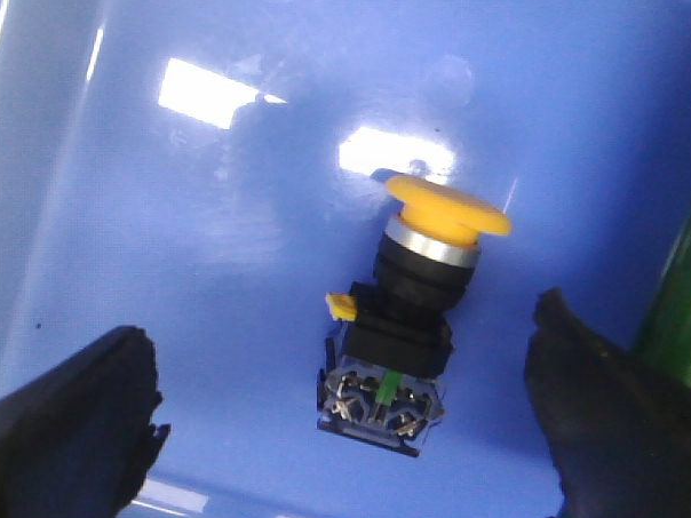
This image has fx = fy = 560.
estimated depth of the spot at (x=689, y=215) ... 14.3cm
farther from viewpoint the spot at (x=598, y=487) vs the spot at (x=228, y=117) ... the spot at (x=228, y=117)
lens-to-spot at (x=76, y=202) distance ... 17.6cm
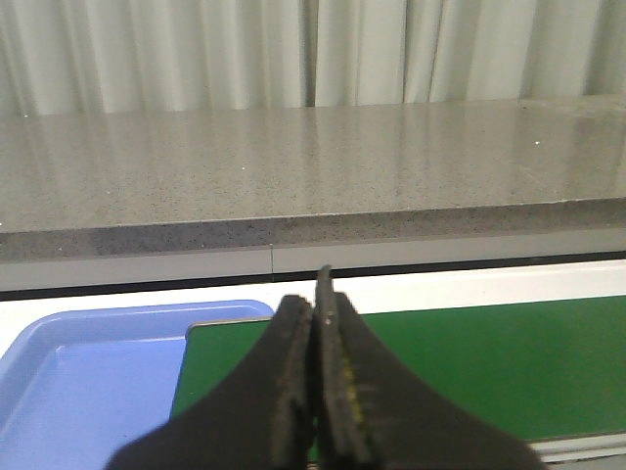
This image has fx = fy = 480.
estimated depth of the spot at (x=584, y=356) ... 39.4cm
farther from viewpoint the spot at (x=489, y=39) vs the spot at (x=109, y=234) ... the spot at (x=489, y=39)
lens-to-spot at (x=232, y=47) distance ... 113.2cm
